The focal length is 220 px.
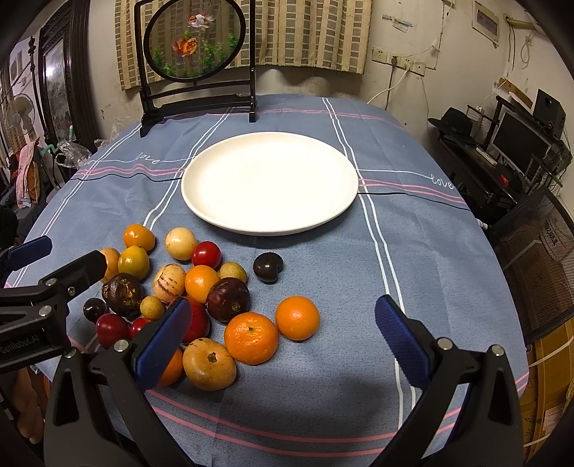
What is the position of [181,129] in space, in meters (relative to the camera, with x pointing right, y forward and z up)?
(-0.273, 0.490, 0.280)

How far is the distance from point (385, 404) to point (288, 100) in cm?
76.3

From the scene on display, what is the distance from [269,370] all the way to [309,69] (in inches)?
50.52

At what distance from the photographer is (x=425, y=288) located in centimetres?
21.1

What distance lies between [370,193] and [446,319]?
212 millimetres

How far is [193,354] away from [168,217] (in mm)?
209

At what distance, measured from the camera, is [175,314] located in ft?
0.287

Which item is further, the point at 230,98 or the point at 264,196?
the point at 230,98

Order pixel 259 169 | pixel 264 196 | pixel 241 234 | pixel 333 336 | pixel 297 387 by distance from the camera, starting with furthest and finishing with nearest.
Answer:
pixel 259 169, pixel 264 196, pixel 241 234, pixel 333 336, pixel 297 387

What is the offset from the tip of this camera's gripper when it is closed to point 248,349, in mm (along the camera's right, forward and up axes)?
(-29, 23, -51)

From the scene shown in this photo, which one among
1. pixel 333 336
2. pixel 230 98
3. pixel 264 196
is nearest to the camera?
pixel 333 336

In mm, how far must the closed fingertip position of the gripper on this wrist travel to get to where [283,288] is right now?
89

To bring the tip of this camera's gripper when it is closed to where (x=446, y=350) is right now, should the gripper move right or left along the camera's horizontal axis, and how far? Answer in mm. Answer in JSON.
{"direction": "right", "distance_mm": 58}

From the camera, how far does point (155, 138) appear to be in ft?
1.559

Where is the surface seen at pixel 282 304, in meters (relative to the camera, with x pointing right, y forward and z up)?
(-0.001, 0.182, -0.059)

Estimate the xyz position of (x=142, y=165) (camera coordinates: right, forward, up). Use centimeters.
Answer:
(-28.9, 36.7, 14.3)

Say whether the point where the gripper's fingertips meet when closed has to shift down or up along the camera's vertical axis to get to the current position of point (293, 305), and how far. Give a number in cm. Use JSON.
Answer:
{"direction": "down", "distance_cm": 2.1}

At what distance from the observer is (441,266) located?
229 millimetres

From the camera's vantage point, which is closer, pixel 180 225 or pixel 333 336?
pixel 333 336

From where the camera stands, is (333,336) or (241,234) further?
(241,234)

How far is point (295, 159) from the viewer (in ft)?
1.211

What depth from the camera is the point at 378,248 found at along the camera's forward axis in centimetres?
25.1

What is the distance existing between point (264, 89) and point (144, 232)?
114.7 cm

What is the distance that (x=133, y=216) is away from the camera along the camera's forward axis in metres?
0.274

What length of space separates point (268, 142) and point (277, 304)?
0.301 metres

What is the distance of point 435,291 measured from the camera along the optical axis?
0.207m

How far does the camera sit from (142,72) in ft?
1.364
